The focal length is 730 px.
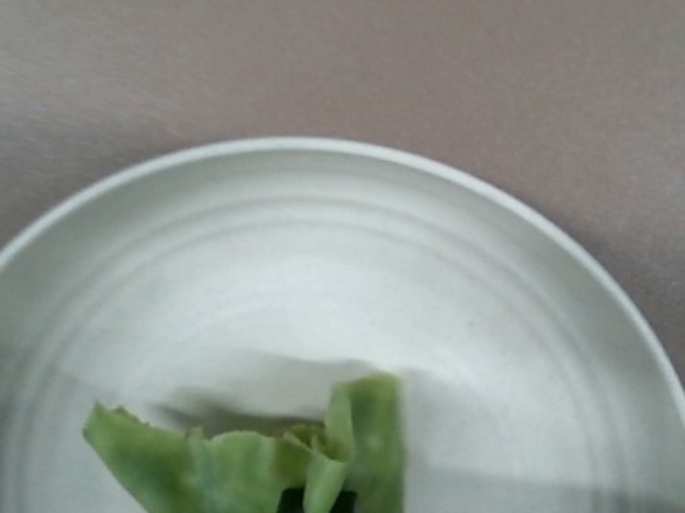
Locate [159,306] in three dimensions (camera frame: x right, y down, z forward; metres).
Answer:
(-0.046, 0.013, 0.185)

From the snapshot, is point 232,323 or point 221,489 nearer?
point 221,489

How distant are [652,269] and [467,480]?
0.236 feet

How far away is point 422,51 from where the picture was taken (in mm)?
183

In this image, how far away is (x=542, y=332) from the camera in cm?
17.4

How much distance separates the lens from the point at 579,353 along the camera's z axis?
171mm

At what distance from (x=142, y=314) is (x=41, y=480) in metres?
0.053

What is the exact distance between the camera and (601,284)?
15.9cm

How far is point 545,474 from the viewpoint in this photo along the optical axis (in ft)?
0.594

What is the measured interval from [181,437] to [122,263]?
0.147 feet

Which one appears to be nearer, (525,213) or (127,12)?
(525,213)

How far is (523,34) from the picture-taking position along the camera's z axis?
7.10 inches

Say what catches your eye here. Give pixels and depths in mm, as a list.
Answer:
- lettuce (249,472): 161 mm

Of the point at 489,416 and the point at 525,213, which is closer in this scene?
the point at 525,213

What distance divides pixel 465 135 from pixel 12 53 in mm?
118

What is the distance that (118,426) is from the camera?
0.168 metres

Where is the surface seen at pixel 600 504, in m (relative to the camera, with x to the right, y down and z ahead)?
(0.065, 0.062, 0.177)

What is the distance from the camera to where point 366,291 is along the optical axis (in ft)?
0.595
